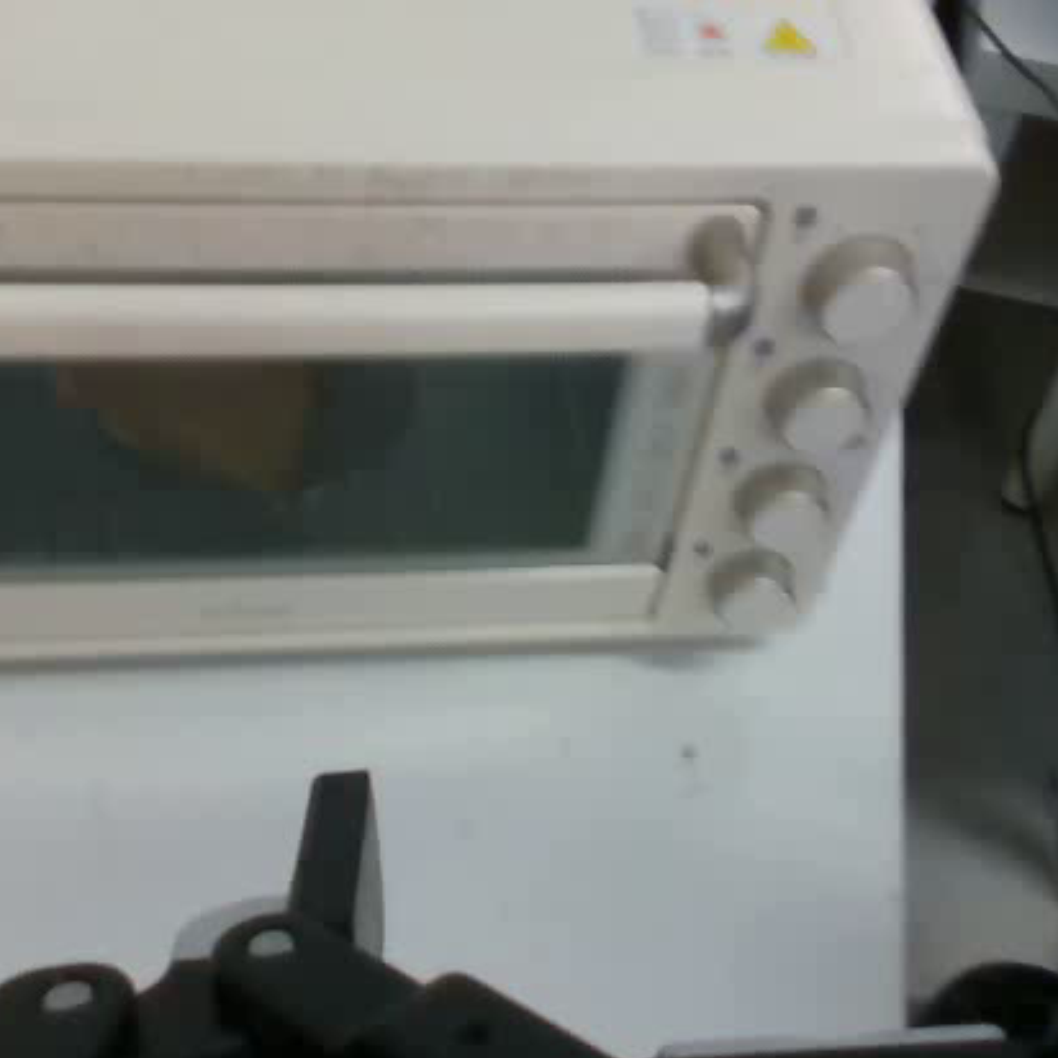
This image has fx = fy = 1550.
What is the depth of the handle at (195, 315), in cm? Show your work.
True span ≈ 2.3 cm
Edges: (195, 287), (195, 356)
Span in pixels = 356 - 287 = 69 px
Depth = focal length · true span / span in pixels = 1550 · 2.3 / 69 = 51.7 cm
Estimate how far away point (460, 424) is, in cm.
65.5
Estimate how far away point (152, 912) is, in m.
0.71
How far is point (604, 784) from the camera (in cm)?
77.0
